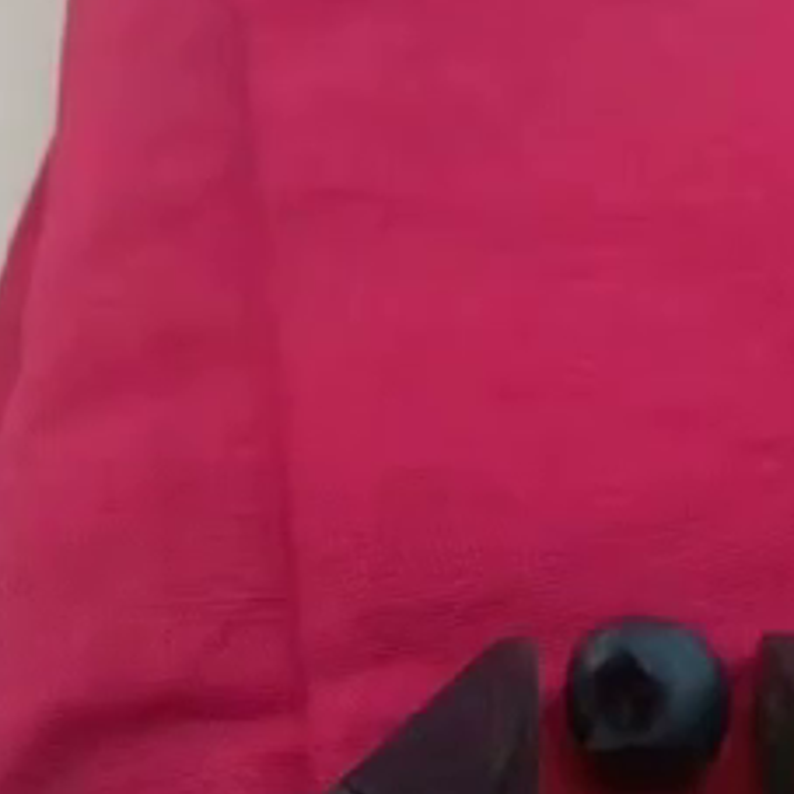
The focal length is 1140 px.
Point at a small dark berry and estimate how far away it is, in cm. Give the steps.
Pixel: (645, 697)
Edge pixels: (647, 620), (647, 792)
Size in the image = 792 - 620 = 172 px
Physical size ≈ 1.6 cm
Depth = focal length × physical size / size in the image = 1140 × 1.6 / 172 = 10.6 cm
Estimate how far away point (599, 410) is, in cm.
13.0
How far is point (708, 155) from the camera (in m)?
0.151
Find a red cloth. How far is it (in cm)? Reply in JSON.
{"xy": [540, 306], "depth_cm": 13.9}
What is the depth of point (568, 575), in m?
0.119
